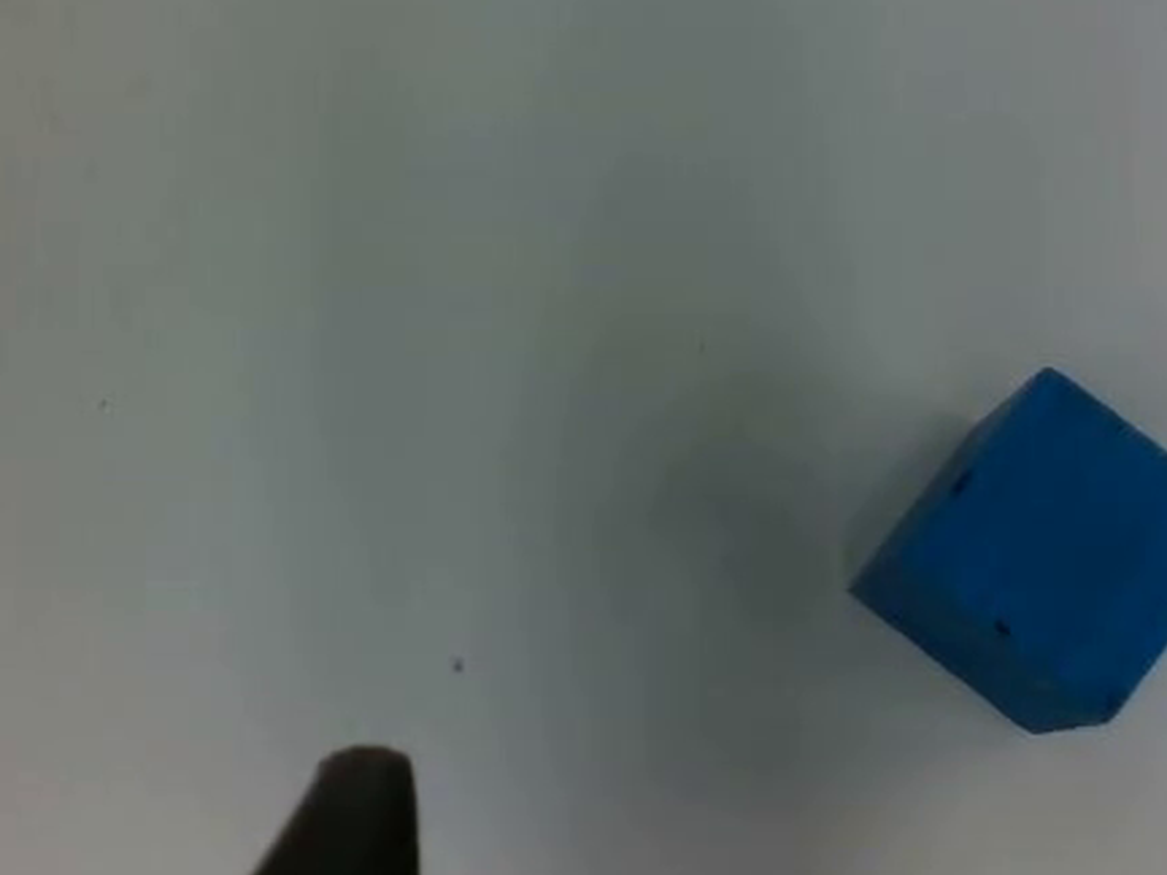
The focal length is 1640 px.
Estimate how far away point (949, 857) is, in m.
0.345
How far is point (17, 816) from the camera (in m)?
0.350
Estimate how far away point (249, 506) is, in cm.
36.6
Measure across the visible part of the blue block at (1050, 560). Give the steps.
True span: about 6.4 cm
Edges: (960, 680), (1144, 436)
Span in pixels = sqrt((1144 - 960)^2 + (680 - 436)^2) = 306 px
